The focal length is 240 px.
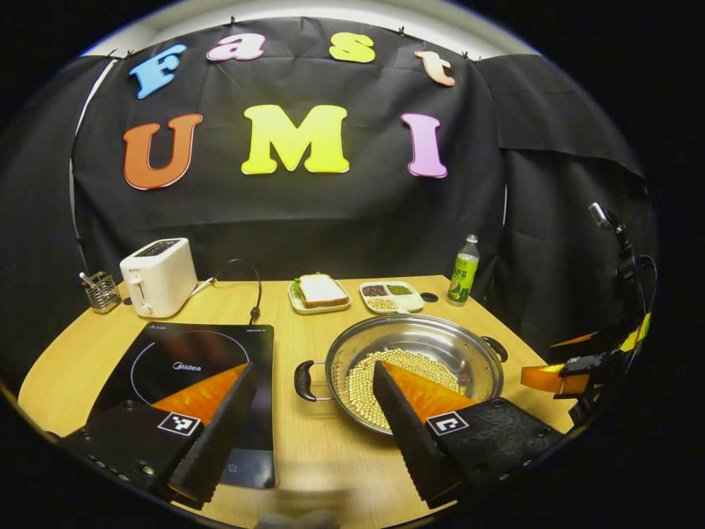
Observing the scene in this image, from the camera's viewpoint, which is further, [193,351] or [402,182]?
[402,182]

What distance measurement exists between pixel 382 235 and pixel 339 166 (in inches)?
12.01

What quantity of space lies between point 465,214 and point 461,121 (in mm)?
451

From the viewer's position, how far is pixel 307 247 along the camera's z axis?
2.483 ft

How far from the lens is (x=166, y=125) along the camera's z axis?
1.513 feet

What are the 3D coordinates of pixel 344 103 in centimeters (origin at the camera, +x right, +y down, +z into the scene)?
(-0.1, -62.7, 63.0)

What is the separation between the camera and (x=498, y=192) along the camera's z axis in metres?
0.839

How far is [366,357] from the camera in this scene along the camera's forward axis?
354 millimetres

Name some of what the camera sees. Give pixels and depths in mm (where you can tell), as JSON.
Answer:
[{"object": "black induction cooktop", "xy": [186, 360], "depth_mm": 254}, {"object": "steel pot", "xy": [439, 339], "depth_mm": 374}, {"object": "white toaster", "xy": [158, 275], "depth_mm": 373}, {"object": "sandwich", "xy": [320, 292], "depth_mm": 555}, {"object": "green bottle", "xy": [463, 272], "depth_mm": 541}, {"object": "wire utensil holder", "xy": [103, 291]}]

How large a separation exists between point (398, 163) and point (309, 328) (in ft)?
2.183

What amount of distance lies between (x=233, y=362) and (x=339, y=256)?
22.39 inches

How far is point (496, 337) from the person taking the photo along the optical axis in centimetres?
43.0

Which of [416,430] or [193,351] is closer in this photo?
[416,430]

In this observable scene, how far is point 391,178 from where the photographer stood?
754 mm

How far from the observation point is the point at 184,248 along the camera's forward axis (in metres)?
0.502

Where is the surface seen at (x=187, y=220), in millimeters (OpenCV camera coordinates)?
(-521, -167, 603)

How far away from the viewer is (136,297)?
349 mm
